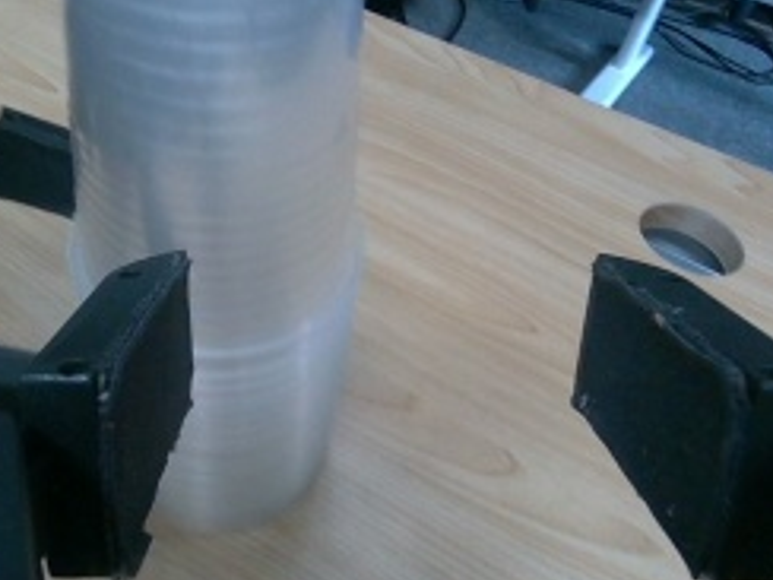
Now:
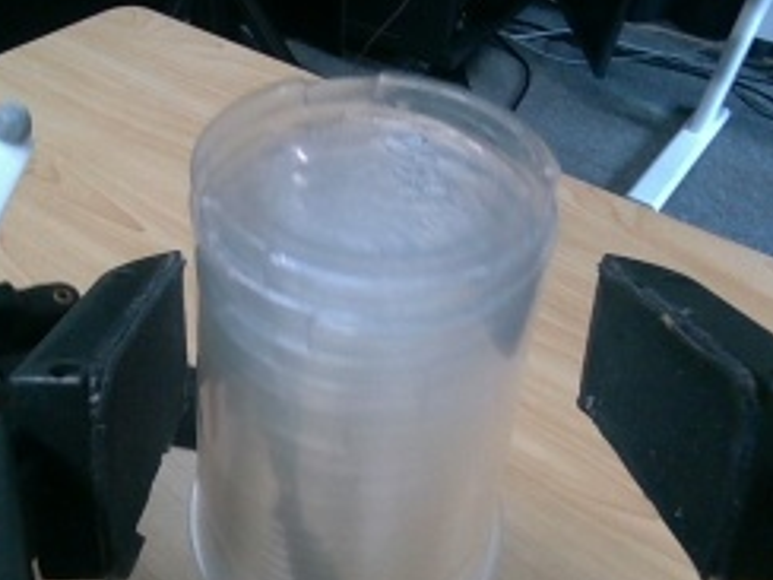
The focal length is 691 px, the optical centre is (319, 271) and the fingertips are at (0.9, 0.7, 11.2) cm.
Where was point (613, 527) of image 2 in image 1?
[496, 340]
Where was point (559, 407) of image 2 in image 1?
[460, 247]
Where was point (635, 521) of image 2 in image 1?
[517, 336]
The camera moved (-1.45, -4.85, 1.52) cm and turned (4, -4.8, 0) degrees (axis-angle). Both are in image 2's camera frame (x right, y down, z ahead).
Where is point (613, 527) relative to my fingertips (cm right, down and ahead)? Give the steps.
Same point in image 1: (496, 340)
Lens distortion: small
With the camera's turn undone = (496, 340) rotated by (-4, 4.8, 0) degrees = (561, 392)
Disparity in y = 392 − 527 = -135 px
Pixels from centre = 392 − 271 = 121 px
Depth = (focal length × move down − pixels from centre × move ahead) ÷ disparity = (691 × (-4.85) − 121 × 1.52) ÷ (-135) = (-3351.35 − 183.92) ÷ (-135) = -3535.27 ÷ (-135) = 26.2 cm
Right of the camera ≈ 11.2 cm
Down from the camera ≈ 9.8 cm
Offset = (right, down, depth) − fingertips = (11.2, 9.8, 26.2) − (0.9, 0.7, 11.2) = (10.3, 9.1, 15.0) cm
Between the fingers? no
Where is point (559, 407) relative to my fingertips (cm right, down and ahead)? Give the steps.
Same point in image 1: (460, 247)
Lens distortion: small
With the camera's turn undone = (460, 247) rotated by (-4, 4.8, 0) degrees = (522, 295)
Disparity in y = 295 − 407 = -112 px
Pixels from centre = 295 − 271 = 24 px
Depth = (focal length × move down − pixels from centre × move ahead) ÷ disparity = (691 × (-4.85) − 24 × 1.52) ÷ (-112) = (-3351.35 − 36.48) ÷ (-112) = -3387.83 ÷ (-112) = 30.2 cm
Right of the camera = (x − centre x) × depth ÷ focal length = (559 − 319) × 30.2 ÷ 691 = 10.5 cm
Down from the camera = (y − centre y) × depth ÷ focal length = (407 − 271) × 30.2 ÷ 691 = 5.9 cm
Offset = (right, down, depth) − fingertips = (10.5, 5.9, 30.2) − (0.9, 0.7, 11.2) = (9.6, 5.2, 19.0) cm
Between the fingers? no
